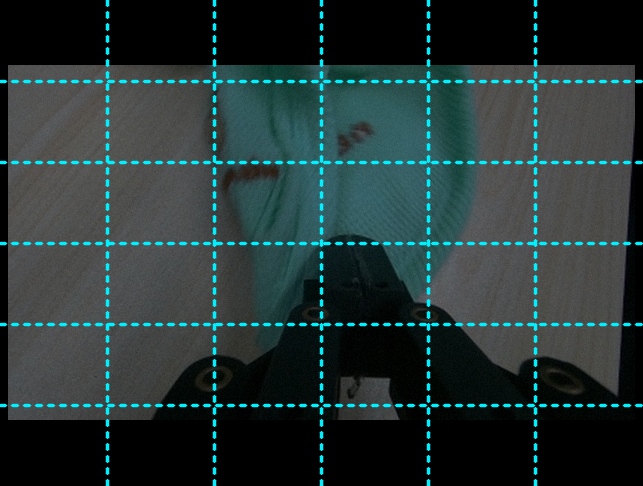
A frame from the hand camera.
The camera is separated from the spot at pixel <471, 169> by 124 millimeters.
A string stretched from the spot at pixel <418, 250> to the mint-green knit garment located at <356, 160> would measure 38 millimeters.
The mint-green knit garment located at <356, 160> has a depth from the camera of 113 millimeters.
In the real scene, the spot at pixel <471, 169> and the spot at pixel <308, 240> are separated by 73 millimeters, point to point.
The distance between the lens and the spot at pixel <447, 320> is 67 millimeters.
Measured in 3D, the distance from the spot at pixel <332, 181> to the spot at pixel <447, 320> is 55 millimeters.
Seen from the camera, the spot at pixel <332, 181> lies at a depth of 102 millimeters.
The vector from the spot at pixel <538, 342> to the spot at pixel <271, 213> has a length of 112 millimeters.
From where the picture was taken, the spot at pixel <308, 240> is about 96 millimeters away.
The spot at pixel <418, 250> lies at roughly 105 millimeters from the camera.
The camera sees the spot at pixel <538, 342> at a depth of 122 millimeters.
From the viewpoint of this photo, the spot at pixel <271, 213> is 98 millimeters away.
